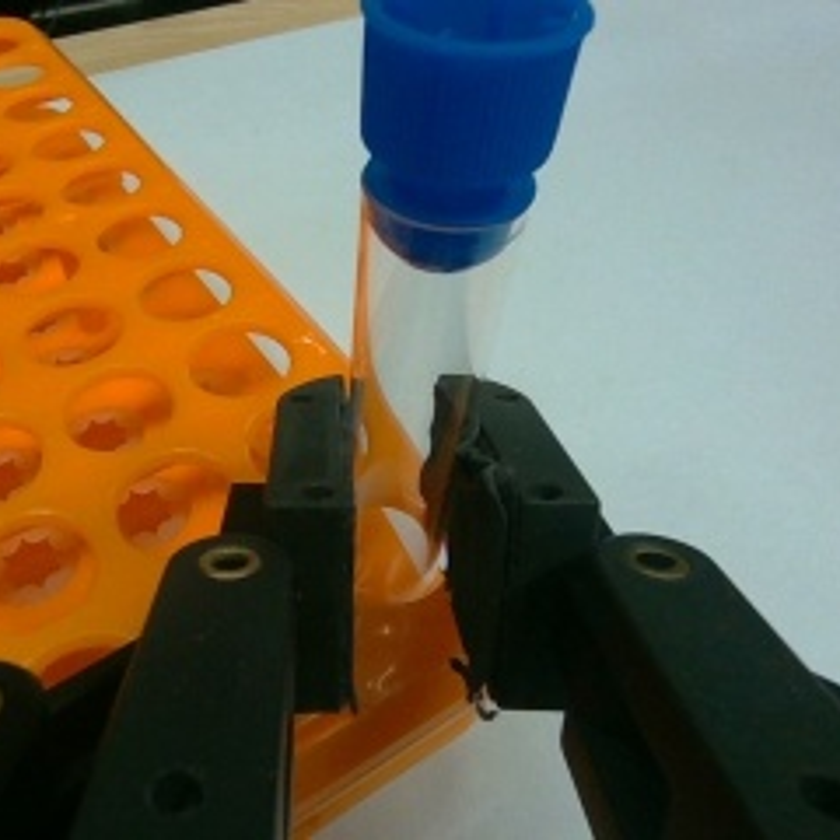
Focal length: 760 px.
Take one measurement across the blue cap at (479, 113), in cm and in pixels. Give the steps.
Actual size: about 1.3 cm
Edge pixels: (362, 113), (561, 113)
Apparent size = 561 - 362 = 199 px
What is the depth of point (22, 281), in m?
0.15
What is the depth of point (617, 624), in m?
0.07
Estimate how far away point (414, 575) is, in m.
0.09
